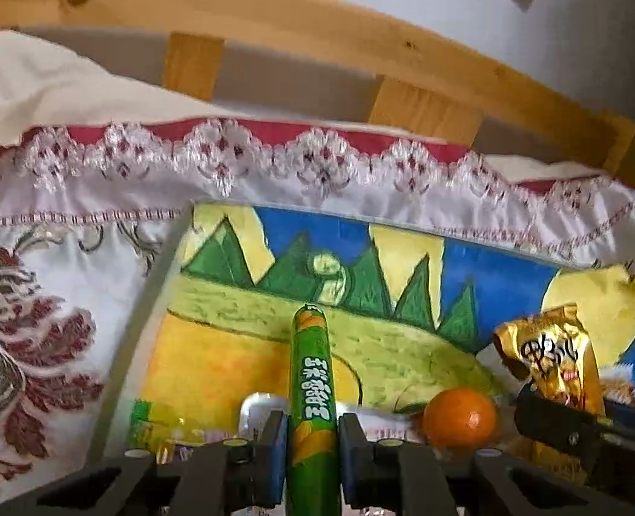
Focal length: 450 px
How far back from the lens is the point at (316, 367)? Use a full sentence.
Relative to the camera, the point at (316, 367) sits at a depth of 16 centimetres.
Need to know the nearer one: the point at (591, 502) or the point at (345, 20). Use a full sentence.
The point at (591, 502) and the point at (345, 20) differ in depth, and the closer of them is the point at (591, 502).
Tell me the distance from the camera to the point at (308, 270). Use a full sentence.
The estimated depth of the point at (308, 270) from the camera is 29 centimetres.
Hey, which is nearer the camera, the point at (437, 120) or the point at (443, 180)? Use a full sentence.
Depth-wise, of the point at (437, 120) and the point at (443, 180), the nearer is the point at (443, 180).
